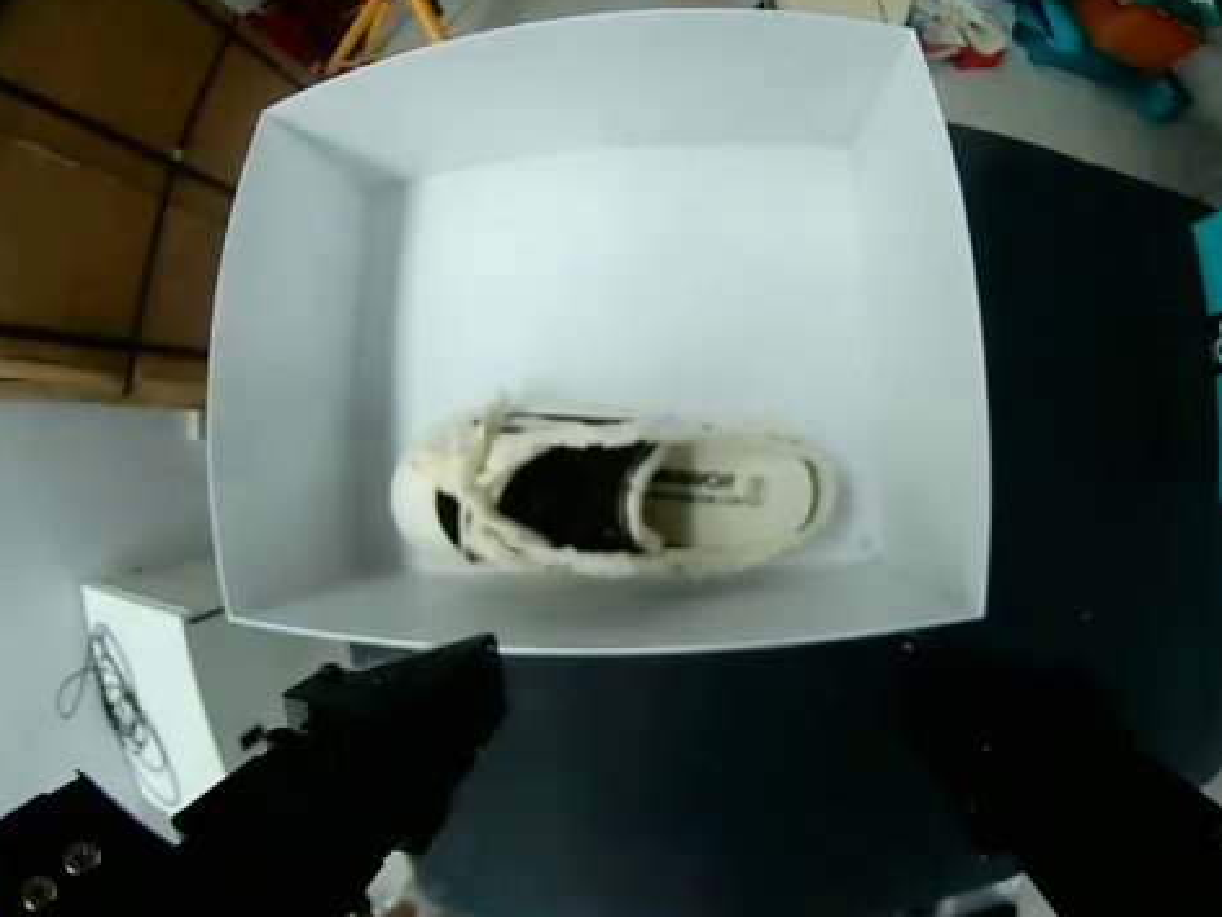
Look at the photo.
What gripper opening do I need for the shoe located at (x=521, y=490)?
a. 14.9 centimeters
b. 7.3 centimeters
b. 7.3 centimeters
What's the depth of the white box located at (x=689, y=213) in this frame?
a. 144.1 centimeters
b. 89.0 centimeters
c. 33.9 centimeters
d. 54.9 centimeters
c. 33.9 centimeters
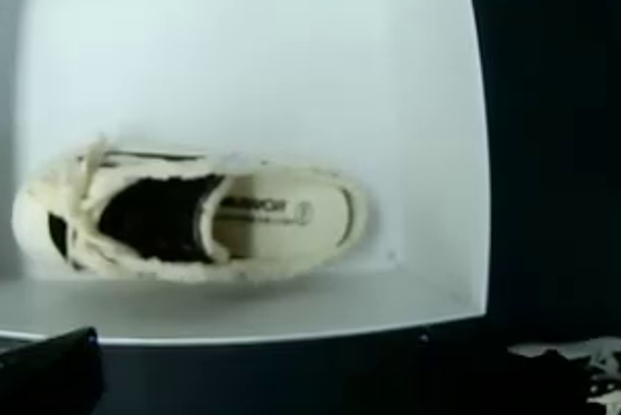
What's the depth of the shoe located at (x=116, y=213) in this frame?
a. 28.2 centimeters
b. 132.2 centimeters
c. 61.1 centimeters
a. 28.2 centimeters
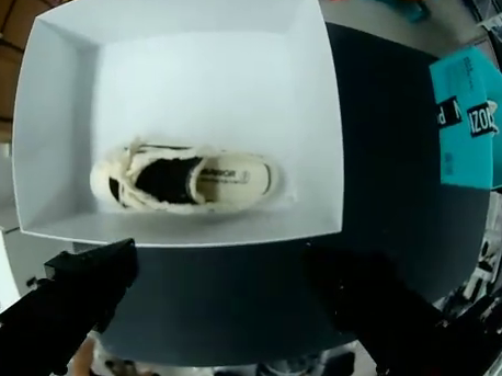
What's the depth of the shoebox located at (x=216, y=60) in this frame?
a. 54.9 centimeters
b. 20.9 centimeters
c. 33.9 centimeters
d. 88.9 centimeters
c. 33.9 centimeters
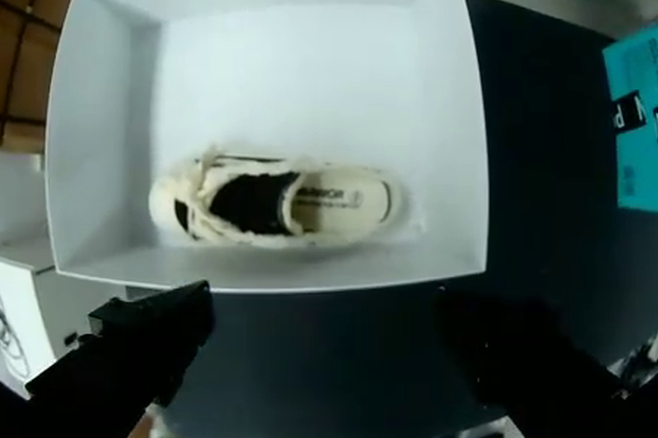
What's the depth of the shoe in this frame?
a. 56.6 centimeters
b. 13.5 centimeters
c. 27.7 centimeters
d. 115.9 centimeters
c. 27.7 centimeters
